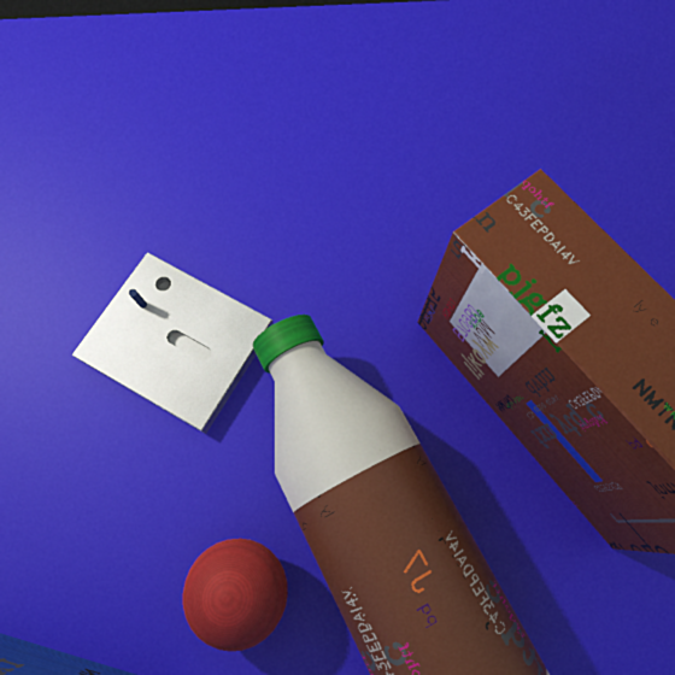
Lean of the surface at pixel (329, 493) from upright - 63°
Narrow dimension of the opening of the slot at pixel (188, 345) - 8 mm
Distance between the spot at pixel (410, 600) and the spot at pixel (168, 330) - 169 mm
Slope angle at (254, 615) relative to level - 36°
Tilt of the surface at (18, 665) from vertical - 0°
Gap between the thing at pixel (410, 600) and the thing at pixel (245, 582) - 15 mm
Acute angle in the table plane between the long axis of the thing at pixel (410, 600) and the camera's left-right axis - 63°
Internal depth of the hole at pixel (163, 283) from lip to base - 6 mm
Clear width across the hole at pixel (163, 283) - 8 mm
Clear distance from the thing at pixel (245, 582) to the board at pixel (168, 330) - 52 mm
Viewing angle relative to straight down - 18°
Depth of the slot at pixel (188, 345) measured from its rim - 5 mm
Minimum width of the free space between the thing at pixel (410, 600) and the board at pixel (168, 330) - 12 mm
